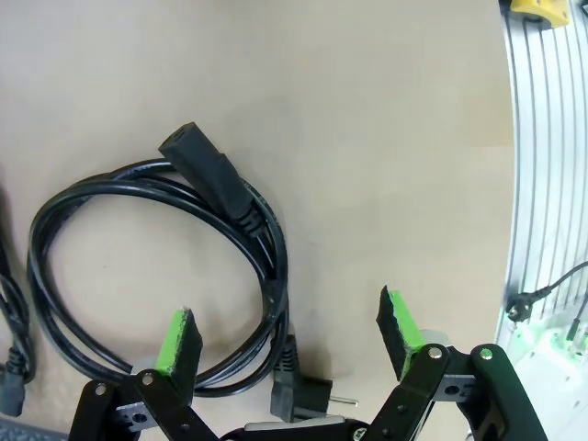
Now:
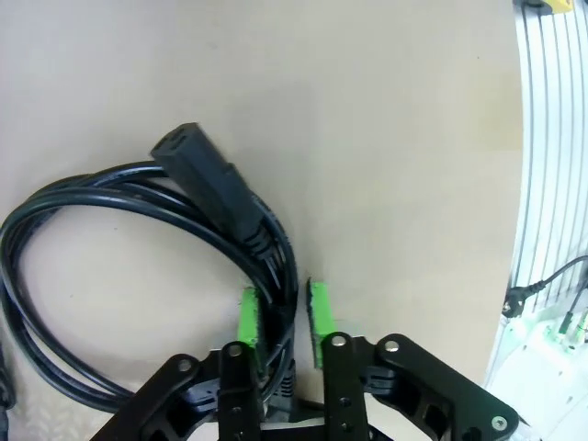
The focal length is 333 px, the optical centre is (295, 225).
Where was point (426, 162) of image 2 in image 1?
[423, 153]
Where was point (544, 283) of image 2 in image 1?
[550, 288]
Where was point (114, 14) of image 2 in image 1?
[155, 22]
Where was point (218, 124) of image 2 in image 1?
[242, 117]
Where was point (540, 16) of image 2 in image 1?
[541, 31]
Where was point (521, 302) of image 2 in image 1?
[528, 307]
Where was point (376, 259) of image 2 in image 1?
[379, 241]
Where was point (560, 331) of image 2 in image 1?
[568, 338]
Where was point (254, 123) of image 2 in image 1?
[273, 117]
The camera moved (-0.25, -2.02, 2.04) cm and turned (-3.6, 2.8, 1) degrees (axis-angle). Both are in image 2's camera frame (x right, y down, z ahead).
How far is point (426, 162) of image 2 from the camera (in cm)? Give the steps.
Match in image 1: (423, 153)
Lens distortion: too large to triangulate
Depth by eye ≈ 14.7 cm
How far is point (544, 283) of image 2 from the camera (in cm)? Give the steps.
Match in image 1: (550, 288)
Lens distortion: too large to triangulate
Depth by eye ≈ 33.9 cm
